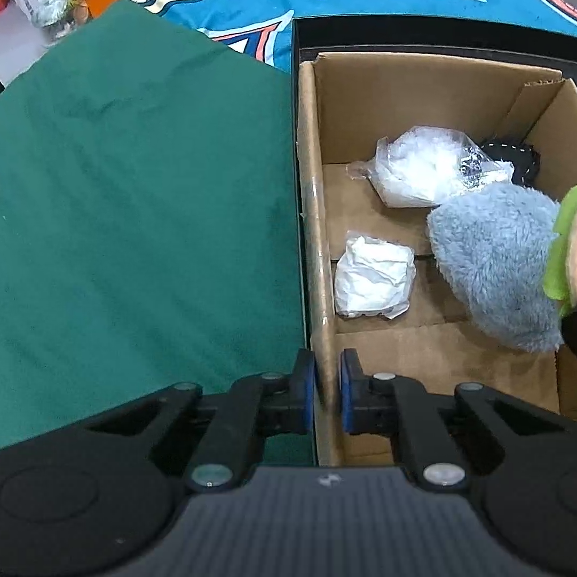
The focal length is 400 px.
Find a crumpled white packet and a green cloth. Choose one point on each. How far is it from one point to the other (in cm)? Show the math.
Crumpled white packet: pixel (374, 278), depth ≈ 20.0 cm
Green cloth: pixel (110, 185), depth ≈ 25.9 cm
Difference across the image ≈ 19.5 cm
Depth difference = 25.9 − 20.0 = 5.9 cm
Total distance = √(difference across the image² + depth difference²) = √(19.5² + 5.9²) = 20.4 cm
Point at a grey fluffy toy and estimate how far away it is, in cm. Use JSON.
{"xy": [494, 265], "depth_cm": 16.6}
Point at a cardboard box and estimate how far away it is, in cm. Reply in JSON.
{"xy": [315, 206], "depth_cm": 14.4}
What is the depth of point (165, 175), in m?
0.262
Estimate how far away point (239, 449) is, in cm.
6.7
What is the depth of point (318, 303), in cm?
13.7
